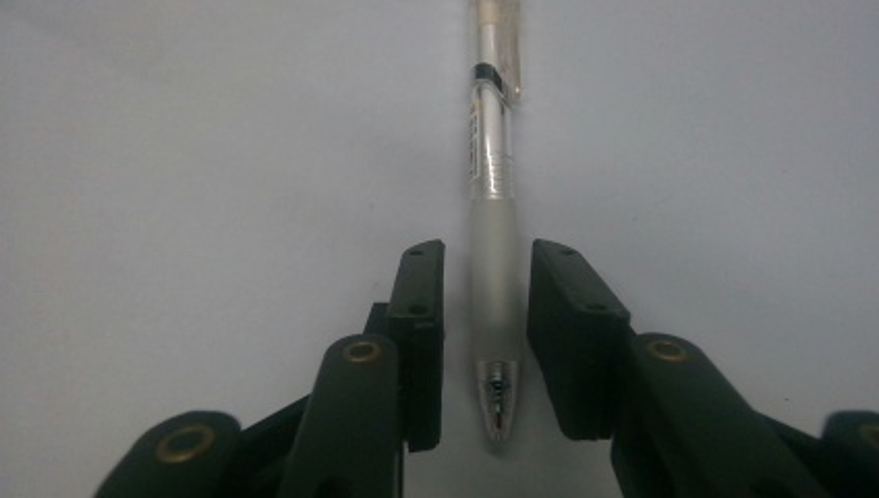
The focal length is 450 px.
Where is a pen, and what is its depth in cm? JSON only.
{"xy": [496, 312], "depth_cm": 10.2}
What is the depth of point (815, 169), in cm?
12.7
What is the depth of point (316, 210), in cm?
12.1
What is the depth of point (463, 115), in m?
0.132
